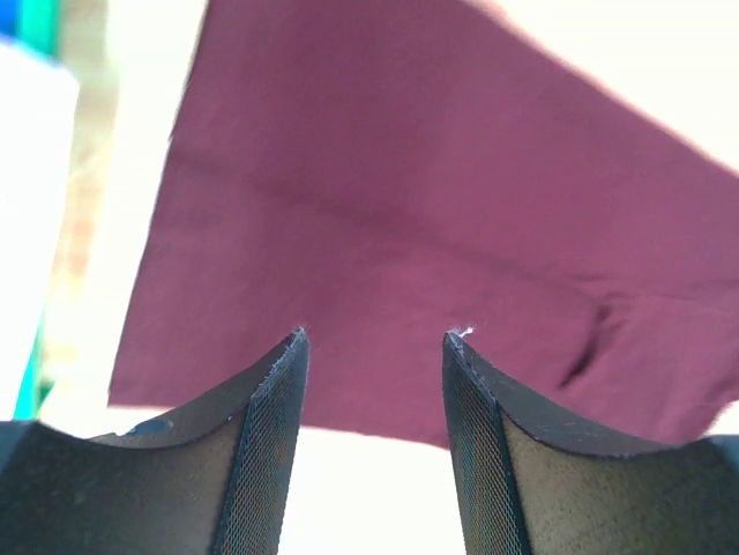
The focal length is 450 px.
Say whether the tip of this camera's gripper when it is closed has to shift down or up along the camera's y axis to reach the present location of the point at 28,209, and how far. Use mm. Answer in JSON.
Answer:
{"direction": "up", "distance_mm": 51}

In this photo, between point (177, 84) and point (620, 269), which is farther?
point (620, 269)

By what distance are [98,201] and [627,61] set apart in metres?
0.376

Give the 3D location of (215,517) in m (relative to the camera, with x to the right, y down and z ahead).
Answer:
(-0.023, 0.034, 0.064)

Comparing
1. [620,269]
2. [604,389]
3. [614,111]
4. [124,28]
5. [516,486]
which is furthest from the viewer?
[604,389]

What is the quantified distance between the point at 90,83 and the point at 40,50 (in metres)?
0.057

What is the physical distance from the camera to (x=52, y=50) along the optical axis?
0.215 m

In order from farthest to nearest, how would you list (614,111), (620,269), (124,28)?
(620,269) → (614,111) → (124,28)

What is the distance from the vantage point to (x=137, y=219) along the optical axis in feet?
0.877

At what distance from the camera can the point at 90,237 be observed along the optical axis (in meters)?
0.263

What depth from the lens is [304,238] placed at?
303 mm

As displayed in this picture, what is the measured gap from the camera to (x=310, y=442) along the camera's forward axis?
357mm

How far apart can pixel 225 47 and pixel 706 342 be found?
523 millimetres

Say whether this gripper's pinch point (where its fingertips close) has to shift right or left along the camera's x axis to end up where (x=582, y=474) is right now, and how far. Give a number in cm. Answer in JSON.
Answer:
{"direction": "right", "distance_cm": 2.3}

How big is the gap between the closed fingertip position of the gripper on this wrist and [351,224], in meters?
0.172

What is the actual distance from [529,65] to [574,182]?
9.7 centimetres

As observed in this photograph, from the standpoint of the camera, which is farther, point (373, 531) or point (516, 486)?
point (373, 531)

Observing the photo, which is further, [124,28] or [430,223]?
[430,223]

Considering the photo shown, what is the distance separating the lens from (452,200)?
12.86 inches

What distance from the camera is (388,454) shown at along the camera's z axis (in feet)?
1.267

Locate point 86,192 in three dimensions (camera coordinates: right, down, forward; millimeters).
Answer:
(-166, -50, 254)

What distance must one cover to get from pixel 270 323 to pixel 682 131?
1.207 feet

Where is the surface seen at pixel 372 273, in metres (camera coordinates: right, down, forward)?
(-0.004, -0.005, 0.326)

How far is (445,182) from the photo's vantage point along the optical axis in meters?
0.320

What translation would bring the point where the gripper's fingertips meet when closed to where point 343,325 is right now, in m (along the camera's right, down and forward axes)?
(-0.024, 0.012, 0.183)

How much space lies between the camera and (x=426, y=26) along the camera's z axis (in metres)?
0.282

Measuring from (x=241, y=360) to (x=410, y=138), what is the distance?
0.631 ft
